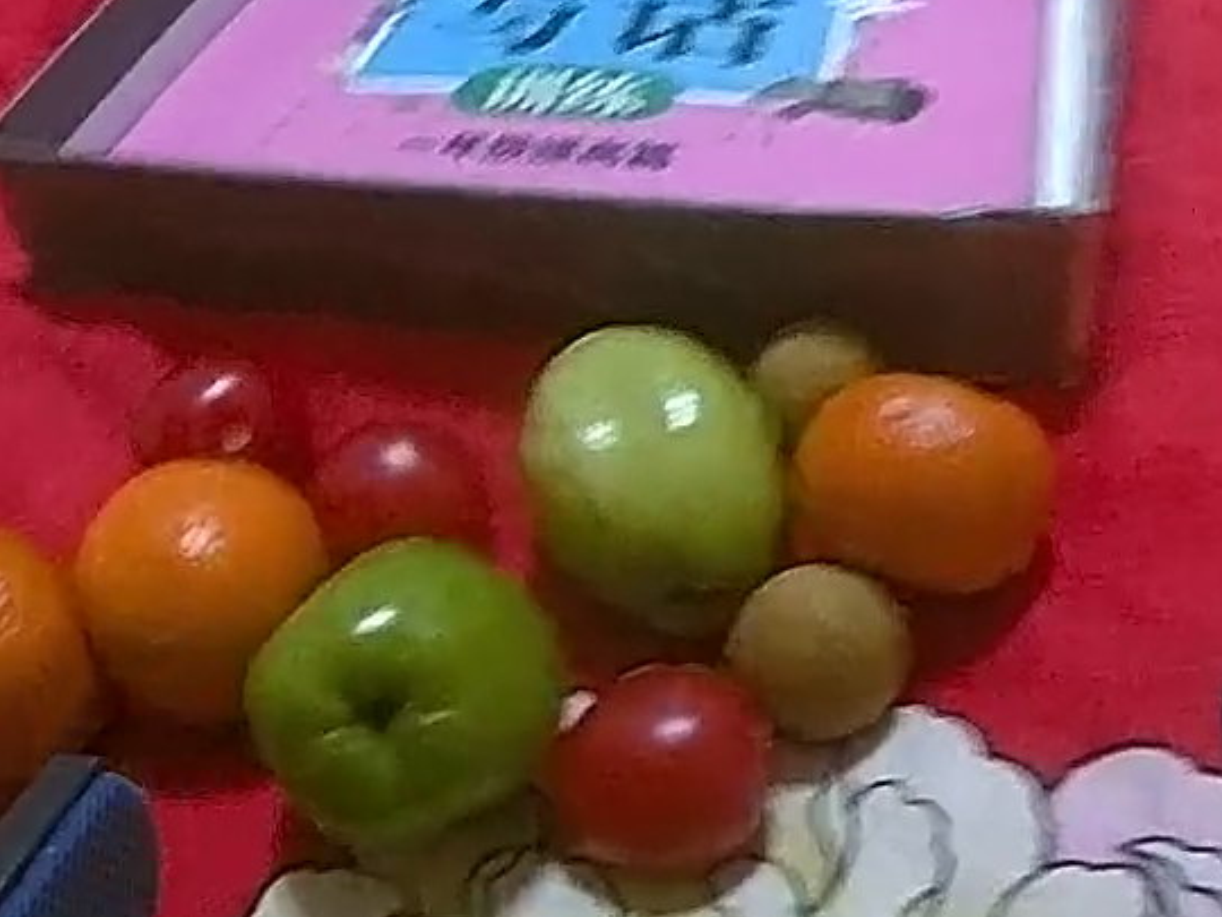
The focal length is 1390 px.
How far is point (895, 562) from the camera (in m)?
0.199
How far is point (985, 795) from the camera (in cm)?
18.2
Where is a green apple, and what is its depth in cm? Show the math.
Pixel: (399, 703)
Opposite edges: (326, 579), (490, 807)
Apparent size = √((490 − 326)² + (807 − 579)²) = 281 px
Actual size ≈ 3.7 cm
Distance from the camera = focal length × actual size ÷ apparent size = 1390 × 3.7 ÷ 281 = 18.3 cm
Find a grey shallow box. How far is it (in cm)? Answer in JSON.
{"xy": [990, 295], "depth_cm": 22.3}
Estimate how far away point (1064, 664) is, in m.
0.194
